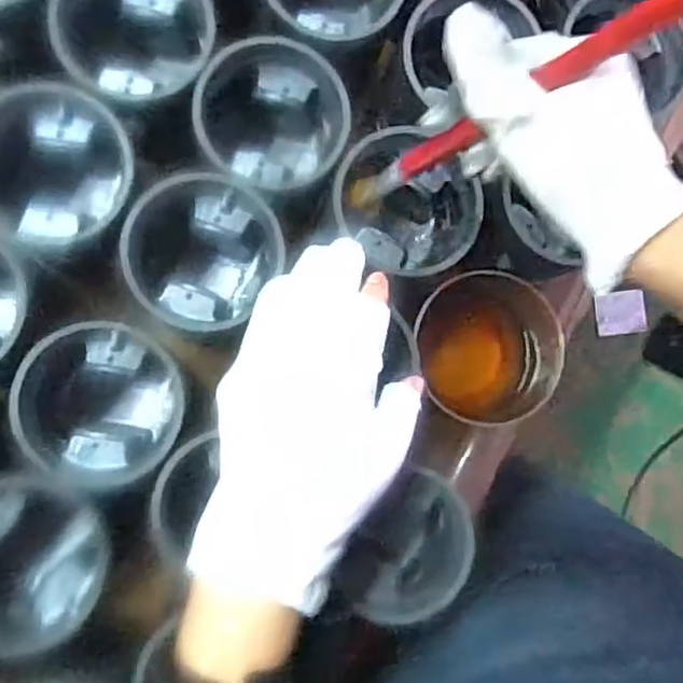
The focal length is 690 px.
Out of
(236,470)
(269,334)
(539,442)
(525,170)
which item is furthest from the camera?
(539,442)

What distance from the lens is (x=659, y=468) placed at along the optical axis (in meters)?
1.59

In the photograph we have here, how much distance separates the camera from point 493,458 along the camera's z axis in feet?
1.73

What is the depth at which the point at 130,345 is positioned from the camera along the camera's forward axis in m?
0.41

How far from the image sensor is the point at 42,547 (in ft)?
1.38

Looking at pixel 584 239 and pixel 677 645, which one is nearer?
pixel 584 239

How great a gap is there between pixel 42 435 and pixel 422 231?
0.913 ft

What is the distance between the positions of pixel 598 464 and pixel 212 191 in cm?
120.4

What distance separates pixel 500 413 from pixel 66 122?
350mm

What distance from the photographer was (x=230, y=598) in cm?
30.7

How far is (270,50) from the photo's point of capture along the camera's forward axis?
42.2 centimetres

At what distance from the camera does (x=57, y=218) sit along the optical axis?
1.336ft

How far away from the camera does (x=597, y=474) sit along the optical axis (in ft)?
4.60

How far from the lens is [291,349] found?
1.227 feet

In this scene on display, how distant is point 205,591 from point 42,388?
0.17m

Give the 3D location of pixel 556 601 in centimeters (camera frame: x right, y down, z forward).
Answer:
(13.7, 16.5, 44.1)

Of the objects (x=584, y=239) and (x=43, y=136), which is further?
(x=43, y=136)

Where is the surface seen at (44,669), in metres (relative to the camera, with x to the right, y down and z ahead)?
(-0.188, 0.208, 0.440)

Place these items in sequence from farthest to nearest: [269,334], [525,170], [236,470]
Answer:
[269,334] > [236,470] > [525,170]

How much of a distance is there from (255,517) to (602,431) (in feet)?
4.02

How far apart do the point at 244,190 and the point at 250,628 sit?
238 millimetres

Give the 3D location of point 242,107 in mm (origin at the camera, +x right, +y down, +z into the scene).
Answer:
(-65, -154, 455)
